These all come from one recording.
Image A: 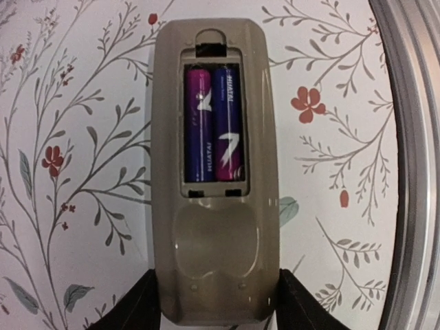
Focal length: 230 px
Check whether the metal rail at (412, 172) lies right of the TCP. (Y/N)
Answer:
Y
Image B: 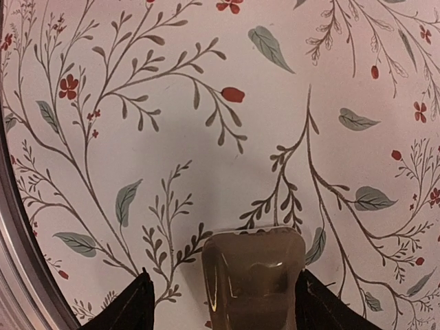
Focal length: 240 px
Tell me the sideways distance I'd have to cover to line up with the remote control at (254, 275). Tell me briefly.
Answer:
1.3 cm to the right.
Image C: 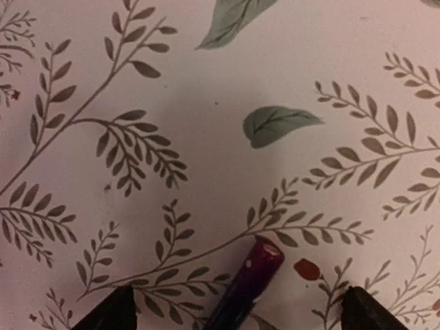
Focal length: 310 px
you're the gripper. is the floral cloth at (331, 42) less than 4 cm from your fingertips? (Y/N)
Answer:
N
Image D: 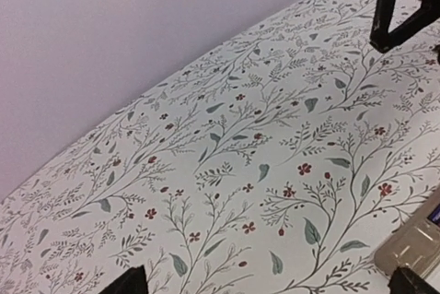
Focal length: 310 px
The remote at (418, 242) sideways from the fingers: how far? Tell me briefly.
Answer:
My estimate is 12.4 cm to the right.
